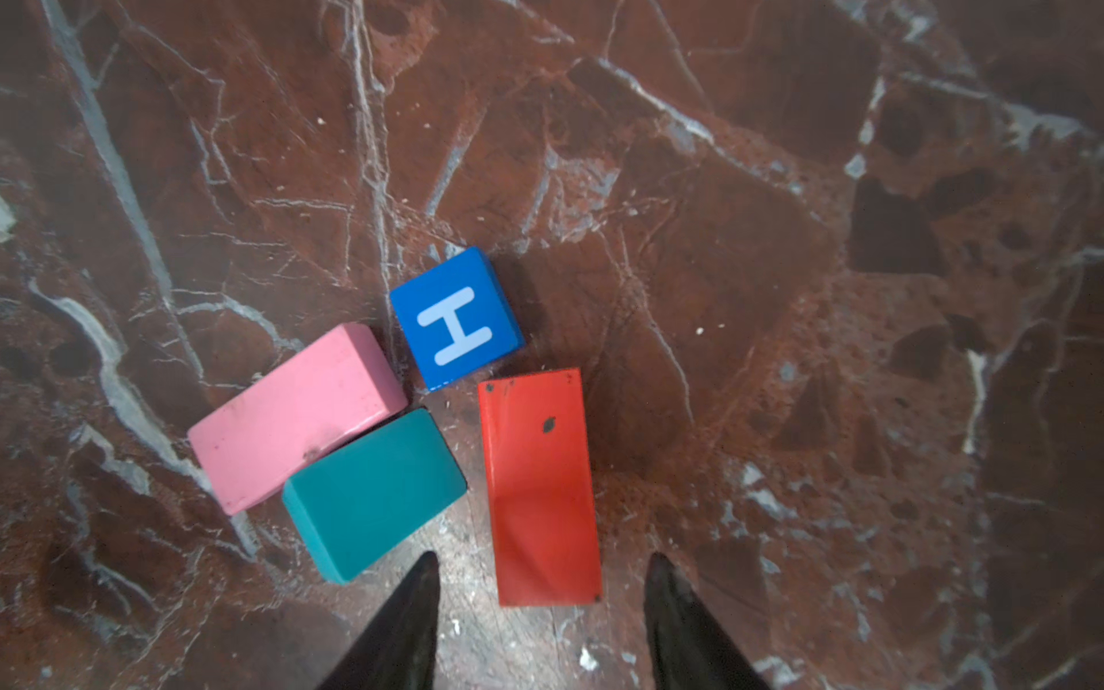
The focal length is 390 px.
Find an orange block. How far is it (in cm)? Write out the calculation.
Position in the image: (531, 408)
Opposite edges: (488, 495), (591, 485)
Size in the image = sqrt((591 - 488)^2 + (495 - 485)^2) = 103 px
Actual size ≈ 2.9 cm
Depth = focal length * actual size / size in the image = 390 * 2.9 / 103 = 11.0 cm
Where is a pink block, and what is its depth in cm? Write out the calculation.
Position in the image: (331, 391)
Opposite edges: (207, 474), (385, 357)
Size in the image = sqrt((385 - 207)^2 + (474 - 357)^2) = 213 px
Actual size ≈ 6.3 cm
Depth = focal length * actual size / size in the image = 390 * 6.3 / 213 = 11.5 cm
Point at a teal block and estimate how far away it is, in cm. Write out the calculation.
Position in the image: (362, 499)
Opposite edges: (348, 444), (401, 540)
Size in the image = sqrt((401 - 348)^2 + (540 - 444)^2) = 110 px
Actual size ≈ 2.9 cm
Depth = focal length * actual size / size in the image = 390 * 2.9 / 110 = 10.3 cm
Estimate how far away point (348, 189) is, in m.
0.131
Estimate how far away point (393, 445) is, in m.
0.116
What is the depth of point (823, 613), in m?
0.114
